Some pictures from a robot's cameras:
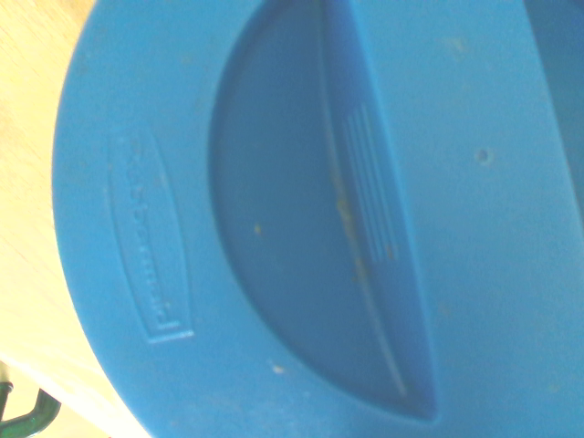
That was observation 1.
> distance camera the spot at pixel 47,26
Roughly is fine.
286 mm.
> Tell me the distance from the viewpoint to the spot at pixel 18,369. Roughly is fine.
431 mm.
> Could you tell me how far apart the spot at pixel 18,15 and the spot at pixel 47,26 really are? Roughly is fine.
14 mm.
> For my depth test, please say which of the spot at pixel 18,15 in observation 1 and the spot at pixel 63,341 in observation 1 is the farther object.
The spot at pixel 63,341 in observation 1.
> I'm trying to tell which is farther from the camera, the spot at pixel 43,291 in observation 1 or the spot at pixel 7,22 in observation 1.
The spot at pixel 43,291 in observation 1.
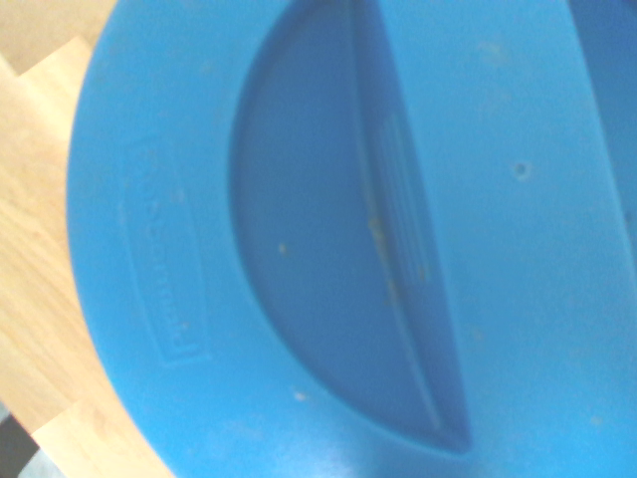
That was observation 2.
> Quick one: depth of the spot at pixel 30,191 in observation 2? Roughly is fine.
419 mm.
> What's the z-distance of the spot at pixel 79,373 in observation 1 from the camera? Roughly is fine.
445 mm.
